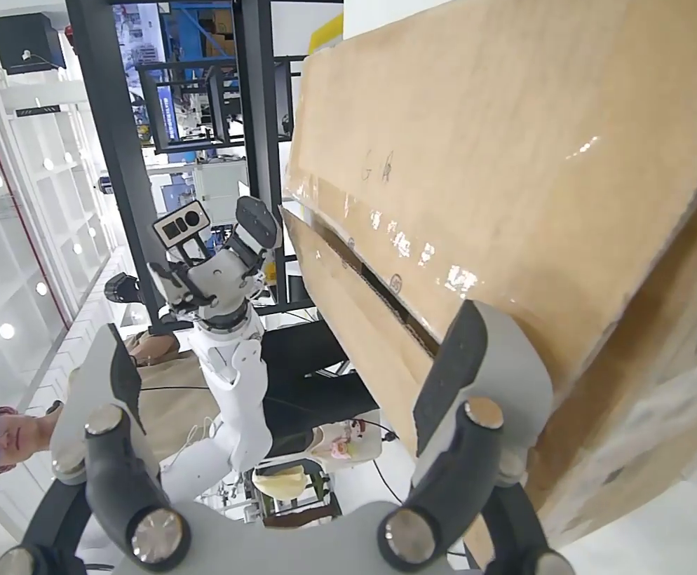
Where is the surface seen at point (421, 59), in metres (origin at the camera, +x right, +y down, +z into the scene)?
(0.030, -0.093, 0.141)

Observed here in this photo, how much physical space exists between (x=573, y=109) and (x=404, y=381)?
12.5 cm

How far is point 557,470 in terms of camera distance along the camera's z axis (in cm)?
10.1

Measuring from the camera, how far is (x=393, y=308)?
0.17 meters

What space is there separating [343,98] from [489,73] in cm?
12.3

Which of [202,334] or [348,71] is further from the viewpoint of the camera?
[202,334]

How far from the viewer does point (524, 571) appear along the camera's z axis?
6.6 cm

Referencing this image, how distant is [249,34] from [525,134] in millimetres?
851

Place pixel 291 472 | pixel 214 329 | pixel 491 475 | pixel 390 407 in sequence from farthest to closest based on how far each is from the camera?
pixel 291 472, pixel 214 329, pixel 390 407, pixel 491 475

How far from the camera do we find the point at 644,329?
8.4 cm

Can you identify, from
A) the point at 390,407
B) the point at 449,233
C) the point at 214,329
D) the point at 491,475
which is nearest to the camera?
the point at 491,475

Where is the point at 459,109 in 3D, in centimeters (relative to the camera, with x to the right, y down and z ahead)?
(3.9, -6.2, 12.2)

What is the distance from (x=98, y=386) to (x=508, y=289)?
0.380ft

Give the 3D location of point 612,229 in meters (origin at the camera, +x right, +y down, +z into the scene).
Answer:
(0.057, -0.012, 0.079)

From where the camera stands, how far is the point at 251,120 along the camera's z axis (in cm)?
89.2

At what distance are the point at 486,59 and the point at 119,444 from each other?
6.05 inches

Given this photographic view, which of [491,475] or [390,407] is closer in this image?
[491,475]

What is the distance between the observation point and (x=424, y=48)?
0.455 feet

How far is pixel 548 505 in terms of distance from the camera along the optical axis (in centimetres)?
10.6

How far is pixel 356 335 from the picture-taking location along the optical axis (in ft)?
0.71

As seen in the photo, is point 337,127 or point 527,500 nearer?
point 527,500

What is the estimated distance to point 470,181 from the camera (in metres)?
0.12

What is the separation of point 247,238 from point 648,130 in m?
0.32
